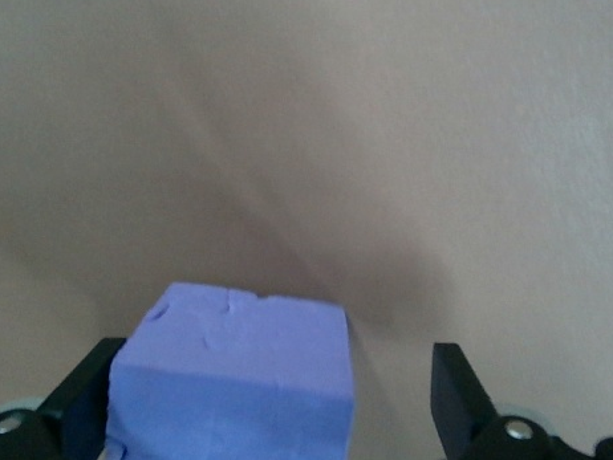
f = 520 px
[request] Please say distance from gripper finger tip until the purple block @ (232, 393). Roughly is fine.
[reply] 4 cm
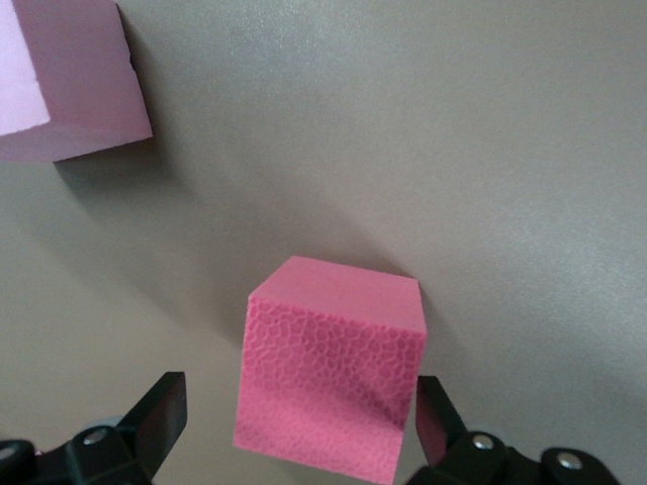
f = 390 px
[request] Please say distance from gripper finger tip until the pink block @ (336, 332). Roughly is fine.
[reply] 5 cm
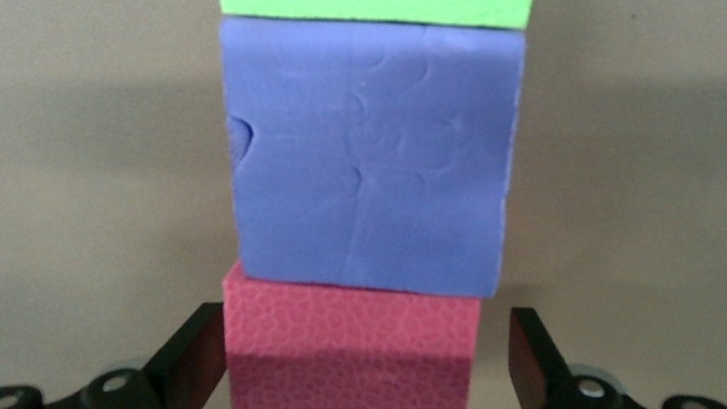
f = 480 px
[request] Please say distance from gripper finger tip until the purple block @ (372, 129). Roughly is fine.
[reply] 9 cm
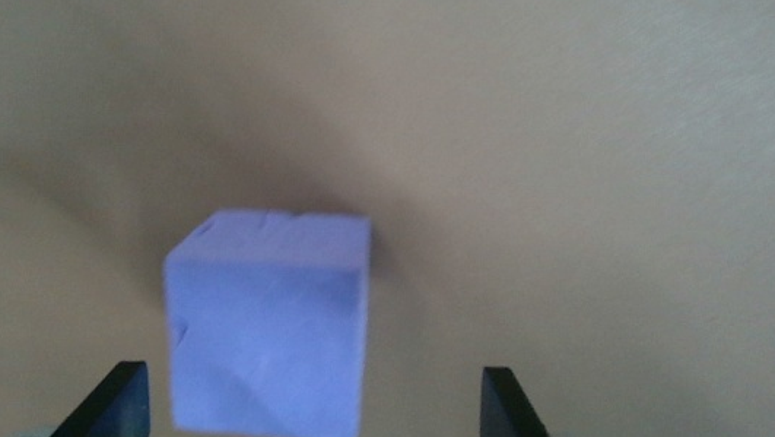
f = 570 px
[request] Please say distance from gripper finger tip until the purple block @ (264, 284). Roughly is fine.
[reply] 4 cm
